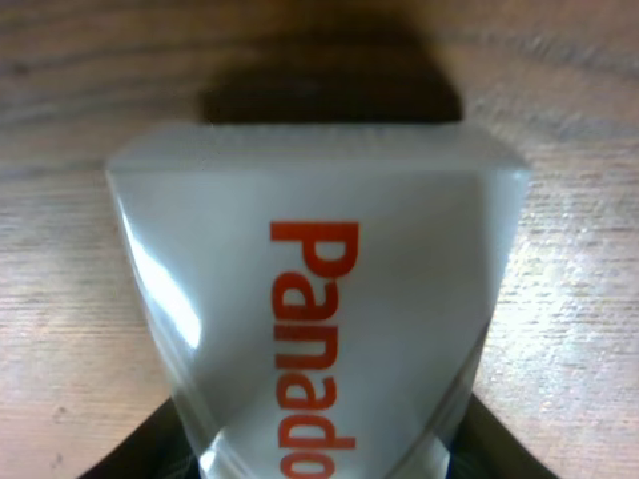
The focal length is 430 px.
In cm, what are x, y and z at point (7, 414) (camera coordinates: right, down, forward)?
(-9.5, 5.3, 12.6)

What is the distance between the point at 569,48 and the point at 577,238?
34 millimetres

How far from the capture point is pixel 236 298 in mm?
62

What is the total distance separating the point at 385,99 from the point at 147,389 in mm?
96

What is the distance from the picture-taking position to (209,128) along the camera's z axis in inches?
2.96

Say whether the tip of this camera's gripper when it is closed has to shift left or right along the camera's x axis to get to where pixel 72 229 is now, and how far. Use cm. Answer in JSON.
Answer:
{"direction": "left", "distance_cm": 4.9}

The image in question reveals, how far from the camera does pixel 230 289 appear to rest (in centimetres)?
6.2

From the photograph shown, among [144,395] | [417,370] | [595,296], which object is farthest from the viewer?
[144,395]

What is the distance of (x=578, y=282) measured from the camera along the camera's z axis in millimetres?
88

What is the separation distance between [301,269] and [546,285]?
0.056 metres

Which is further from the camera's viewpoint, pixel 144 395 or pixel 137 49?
pixel 144 395

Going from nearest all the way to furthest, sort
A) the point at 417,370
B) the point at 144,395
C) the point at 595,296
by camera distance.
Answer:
1. the point at 417,370
2. the point at 595,296
3. the point at 144,395

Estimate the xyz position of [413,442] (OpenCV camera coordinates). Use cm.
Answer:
(1.6, 3.4, 7.3)

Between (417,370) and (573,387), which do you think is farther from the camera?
(573,387)

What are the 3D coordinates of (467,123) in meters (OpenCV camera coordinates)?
(0.025, -0.020, 0.074)

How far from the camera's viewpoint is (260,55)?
2.77 inches

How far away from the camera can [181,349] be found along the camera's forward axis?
0.066 m

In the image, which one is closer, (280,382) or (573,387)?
(280,382)

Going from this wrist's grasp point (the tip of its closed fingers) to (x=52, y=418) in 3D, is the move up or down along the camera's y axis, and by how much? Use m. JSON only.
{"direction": "down", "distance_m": 0.019}

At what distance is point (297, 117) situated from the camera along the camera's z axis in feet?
0.246

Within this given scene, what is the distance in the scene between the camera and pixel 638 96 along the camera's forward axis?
70 mm

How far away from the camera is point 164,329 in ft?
0.214

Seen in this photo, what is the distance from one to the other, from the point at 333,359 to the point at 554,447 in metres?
0.083

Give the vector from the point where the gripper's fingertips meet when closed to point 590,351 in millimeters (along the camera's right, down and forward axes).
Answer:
(63, -10, 1)

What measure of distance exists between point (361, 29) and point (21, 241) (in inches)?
3.33

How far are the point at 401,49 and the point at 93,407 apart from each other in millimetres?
122

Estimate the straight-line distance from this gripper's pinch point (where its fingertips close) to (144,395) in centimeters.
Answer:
4.9
